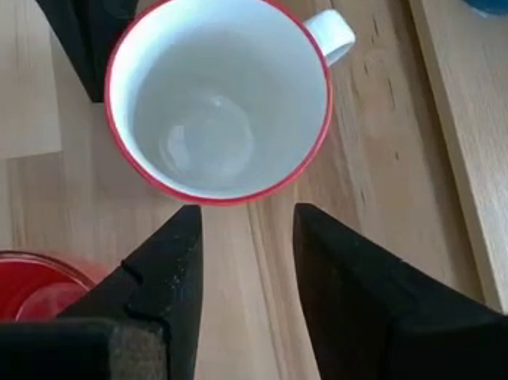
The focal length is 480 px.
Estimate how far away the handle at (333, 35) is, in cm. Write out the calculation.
True size ≈ 2.0 cm
Opposite edges: (320, 12), (344, 54)
Apparent size = √((344 − 320)² + (54 − 12)²) = 48 px
Depth = focal length × true size ÷ apparent size = 480 × 2.0 ÷ 48 = 20.0 cm
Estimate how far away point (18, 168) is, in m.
0.267
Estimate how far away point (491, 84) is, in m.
0.251
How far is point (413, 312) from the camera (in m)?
0.061
